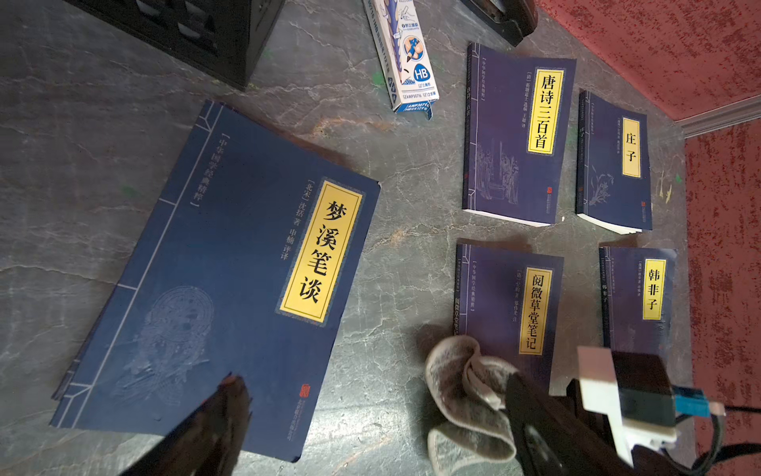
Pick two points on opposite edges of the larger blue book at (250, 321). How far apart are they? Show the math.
Physical size ≈ 13.0 cm
Endpoints: (129, 260), (328, 361)
Size in the image = √((328 − 129)² + (361 − 260)²) = 223 px
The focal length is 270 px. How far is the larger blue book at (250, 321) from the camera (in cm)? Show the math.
Depth = focal length × physical size ÷ size in the image = 270 × 13.0 ÷ 223 = 15.7 cm
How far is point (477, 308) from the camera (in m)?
0.283
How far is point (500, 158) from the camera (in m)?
0.311
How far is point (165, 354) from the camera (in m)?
0.155
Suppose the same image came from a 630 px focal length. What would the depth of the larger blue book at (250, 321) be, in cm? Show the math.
Depth = focal length × physical size ÷ size in the image = 630 × 13.0 ÷ 223 = 36.7 cm
